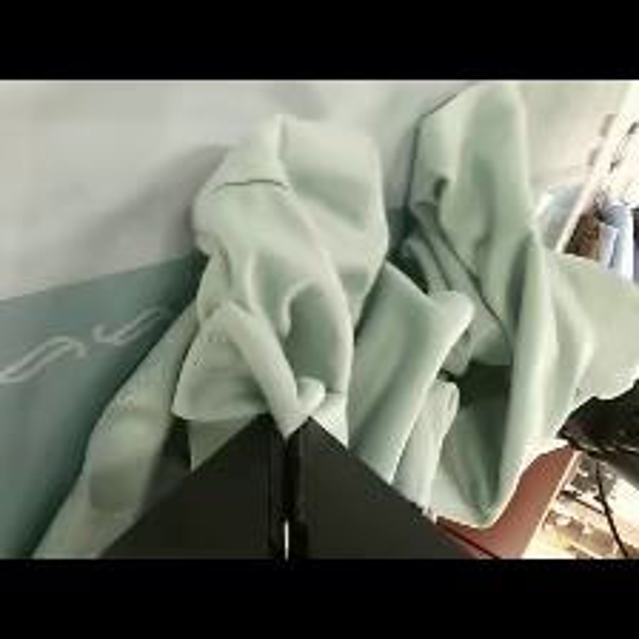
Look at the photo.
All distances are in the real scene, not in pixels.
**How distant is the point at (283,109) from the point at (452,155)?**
Looks like 99 mm.

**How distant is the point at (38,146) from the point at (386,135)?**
Looks like 166 mm.

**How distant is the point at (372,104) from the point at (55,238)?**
Looks like 144 mm.

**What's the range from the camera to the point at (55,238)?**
165 mm or so.

